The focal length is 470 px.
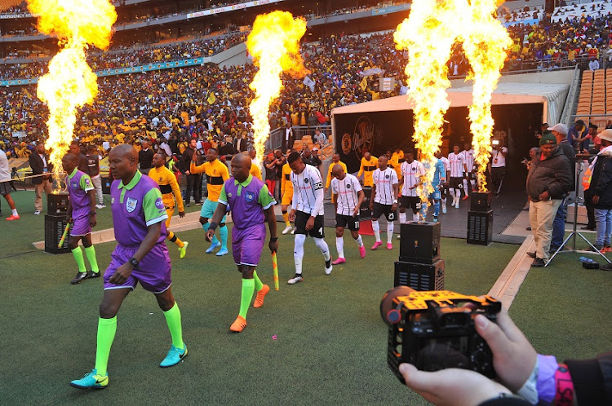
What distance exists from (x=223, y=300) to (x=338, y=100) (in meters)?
18.1

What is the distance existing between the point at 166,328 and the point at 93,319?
100cm

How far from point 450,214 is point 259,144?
8.25m

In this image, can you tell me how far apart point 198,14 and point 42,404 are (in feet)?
158

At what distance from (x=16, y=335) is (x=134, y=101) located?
31.1 meters

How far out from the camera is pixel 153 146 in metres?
21.8

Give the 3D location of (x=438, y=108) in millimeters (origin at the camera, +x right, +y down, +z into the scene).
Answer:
(4087, -2905, 14602)

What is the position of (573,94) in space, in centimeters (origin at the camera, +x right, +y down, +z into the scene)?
(1071, -436, 1898)

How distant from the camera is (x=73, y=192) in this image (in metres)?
7.07

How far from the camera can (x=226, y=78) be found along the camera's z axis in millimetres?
33688

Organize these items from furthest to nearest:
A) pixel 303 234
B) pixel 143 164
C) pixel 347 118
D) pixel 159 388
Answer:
pixel 347 118
pixel 143 164
pixel 303 234
pixel 159 388

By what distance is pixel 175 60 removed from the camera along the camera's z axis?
1649 inches

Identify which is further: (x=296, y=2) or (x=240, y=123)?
(x=296, y=2)

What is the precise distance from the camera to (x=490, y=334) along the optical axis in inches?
51.0

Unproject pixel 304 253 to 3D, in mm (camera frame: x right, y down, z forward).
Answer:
(-23, 955, 9016)

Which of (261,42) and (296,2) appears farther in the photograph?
(296,2)

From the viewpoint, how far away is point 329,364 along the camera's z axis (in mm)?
4230

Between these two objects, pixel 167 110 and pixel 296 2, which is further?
pixel 296 2

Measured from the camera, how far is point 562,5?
31.2 m

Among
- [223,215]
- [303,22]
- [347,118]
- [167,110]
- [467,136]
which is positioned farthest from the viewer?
[303,22]

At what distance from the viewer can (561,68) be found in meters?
21.9

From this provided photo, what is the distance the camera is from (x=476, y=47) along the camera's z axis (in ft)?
55.7

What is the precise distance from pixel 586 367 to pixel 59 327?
5397 millimetres
